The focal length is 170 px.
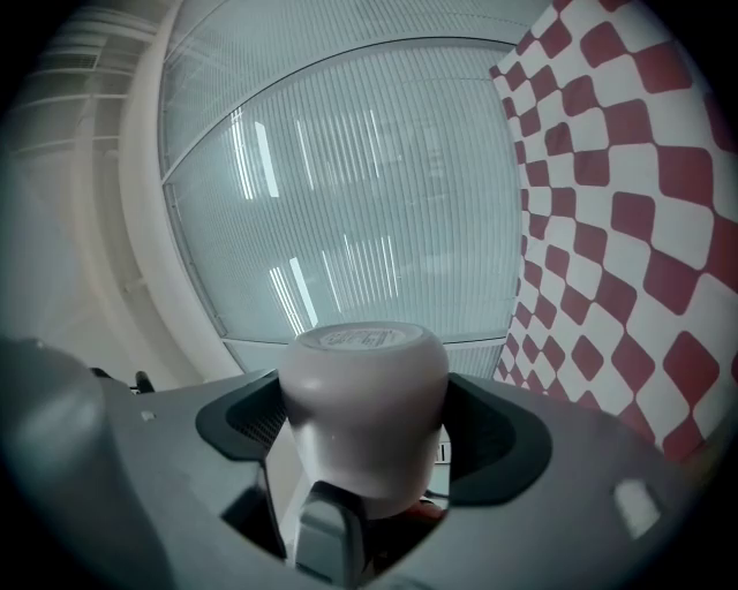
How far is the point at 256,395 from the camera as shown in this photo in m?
0.065

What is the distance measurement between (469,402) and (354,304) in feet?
2.118

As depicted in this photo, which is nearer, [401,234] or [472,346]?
[401,234]

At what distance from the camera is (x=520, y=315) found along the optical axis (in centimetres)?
53.6

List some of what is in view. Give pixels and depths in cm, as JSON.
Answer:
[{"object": "cup", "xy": [362, 379], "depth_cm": 6.3}]

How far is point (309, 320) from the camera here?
788mm

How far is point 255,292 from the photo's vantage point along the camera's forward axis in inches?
31.12

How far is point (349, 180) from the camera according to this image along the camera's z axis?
51.1 cm

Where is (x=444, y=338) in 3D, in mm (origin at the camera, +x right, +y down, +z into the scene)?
(326, 196, 685)

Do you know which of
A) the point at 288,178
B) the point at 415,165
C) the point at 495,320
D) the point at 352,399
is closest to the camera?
the point at 352,399

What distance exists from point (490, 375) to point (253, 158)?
1463 mm

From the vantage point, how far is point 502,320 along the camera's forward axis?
0.605 meters

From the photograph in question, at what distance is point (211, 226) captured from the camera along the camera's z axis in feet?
2.242

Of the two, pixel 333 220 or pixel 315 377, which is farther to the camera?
pixel 333 220

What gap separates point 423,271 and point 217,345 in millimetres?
1627

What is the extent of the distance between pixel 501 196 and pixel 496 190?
0.024 meters

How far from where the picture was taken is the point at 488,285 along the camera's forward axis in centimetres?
56.1

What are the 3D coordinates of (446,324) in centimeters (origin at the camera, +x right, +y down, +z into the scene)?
(32.2, 13.2, 65.9)
